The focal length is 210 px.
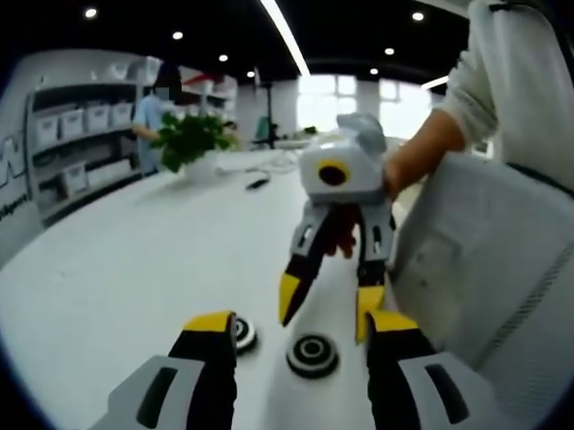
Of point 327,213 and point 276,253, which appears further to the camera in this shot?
point 276,253

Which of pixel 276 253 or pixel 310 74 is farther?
pixel 310 74

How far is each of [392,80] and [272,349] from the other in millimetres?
5852

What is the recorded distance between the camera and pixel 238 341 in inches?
6.03

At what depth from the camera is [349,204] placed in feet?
0.657

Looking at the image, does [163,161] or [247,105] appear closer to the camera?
[163,161]

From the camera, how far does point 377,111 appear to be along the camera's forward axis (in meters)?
4.322

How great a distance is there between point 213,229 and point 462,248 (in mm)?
413

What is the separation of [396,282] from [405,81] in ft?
19.012

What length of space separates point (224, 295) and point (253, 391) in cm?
12.8

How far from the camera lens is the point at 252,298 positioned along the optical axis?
0.227m

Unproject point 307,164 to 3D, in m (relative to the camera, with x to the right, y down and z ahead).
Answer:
(0.017, -0.043, 0.172)

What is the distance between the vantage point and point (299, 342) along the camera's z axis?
0.152 metres

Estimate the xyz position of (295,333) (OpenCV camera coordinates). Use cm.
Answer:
(0.8, 11.7, 18.0)

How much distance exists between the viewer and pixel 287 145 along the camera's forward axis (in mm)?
3285

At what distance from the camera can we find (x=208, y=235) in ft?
1.221

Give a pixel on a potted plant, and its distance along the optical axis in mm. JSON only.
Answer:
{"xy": [189, 139], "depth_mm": 658}

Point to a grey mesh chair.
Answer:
(486, 260)

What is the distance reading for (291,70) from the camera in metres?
4.411
